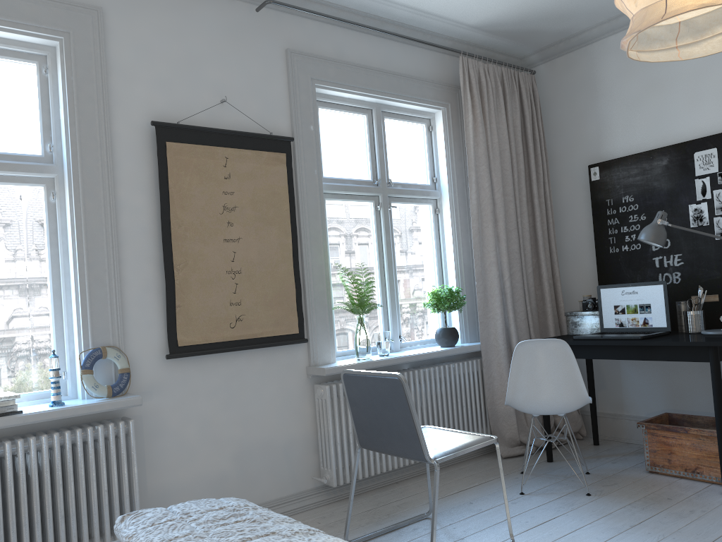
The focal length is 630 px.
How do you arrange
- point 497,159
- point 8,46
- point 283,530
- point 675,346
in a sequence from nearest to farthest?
point 283,530
point 8,46
point 675,346
point 497,159

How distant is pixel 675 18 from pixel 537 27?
2935mm

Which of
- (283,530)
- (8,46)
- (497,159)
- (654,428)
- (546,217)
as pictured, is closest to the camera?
(283,530)

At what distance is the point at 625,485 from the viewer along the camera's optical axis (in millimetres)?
3346

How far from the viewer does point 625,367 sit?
4.25 meters

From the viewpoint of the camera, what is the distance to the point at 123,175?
2.92 metres

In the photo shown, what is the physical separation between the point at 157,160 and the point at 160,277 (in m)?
0.57

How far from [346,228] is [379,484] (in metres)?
1.54

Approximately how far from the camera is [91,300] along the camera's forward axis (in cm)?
277

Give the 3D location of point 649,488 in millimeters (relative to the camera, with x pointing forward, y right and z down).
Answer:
(3271, 1507, 1074)

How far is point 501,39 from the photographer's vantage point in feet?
14.2

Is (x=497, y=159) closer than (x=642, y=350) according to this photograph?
No

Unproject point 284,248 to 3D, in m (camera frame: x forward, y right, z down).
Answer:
(3.38, -0.41, -0.19)

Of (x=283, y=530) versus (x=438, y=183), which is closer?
(x=283, y=530)

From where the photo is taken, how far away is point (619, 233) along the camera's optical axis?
13.7ft

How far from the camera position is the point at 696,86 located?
3807 mm

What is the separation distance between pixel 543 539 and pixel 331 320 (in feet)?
5.14

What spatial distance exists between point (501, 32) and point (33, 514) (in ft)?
12.6

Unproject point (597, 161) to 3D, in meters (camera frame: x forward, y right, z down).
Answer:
(4.35, 1.64, -0.84)

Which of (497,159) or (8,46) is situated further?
(497,159)

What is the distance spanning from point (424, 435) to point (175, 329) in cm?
128

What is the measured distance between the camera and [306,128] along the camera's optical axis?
140 inches

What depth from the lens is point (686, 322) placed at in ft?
11.8
